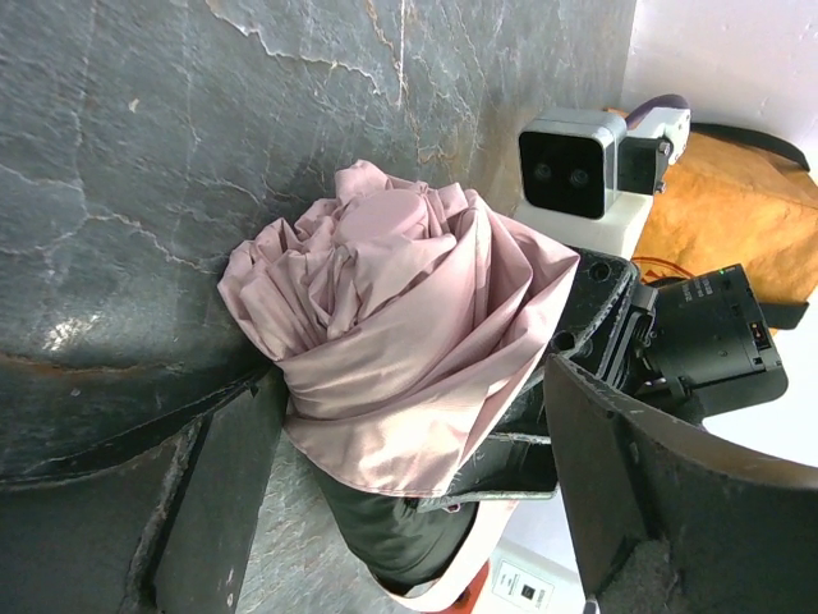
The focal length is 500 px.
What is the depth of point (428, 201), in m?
0.13
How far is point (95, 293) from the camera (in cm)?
9.2
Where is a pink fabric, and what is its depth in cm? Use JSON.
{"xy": [404, 310], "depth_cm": 11.7}
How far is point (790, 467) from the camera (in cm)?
7.1
